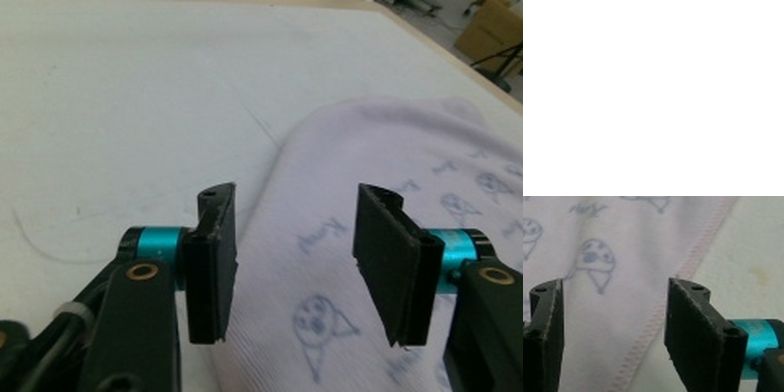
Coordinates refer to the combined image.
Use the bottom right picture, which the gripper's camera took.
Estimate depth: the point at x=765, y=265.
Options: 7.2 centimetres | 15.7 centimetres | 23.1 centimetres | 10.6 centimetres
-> 15.7 centimetres
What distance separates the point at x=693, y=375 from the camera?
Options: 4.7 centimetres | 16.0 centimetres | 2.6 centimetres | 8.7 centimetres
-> 8.7 centimetres
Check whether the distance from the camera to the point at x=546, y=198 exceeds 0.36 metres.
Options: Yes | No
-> No
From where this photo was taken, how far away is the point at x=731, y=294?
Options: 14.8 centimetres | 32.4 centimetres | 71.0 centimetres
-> 14.8 centimetres
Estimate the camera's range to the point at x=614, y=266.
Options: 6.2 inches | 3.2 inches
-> 6.2 inches
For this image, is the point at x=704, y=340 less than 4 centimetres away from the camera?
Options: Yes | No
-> No
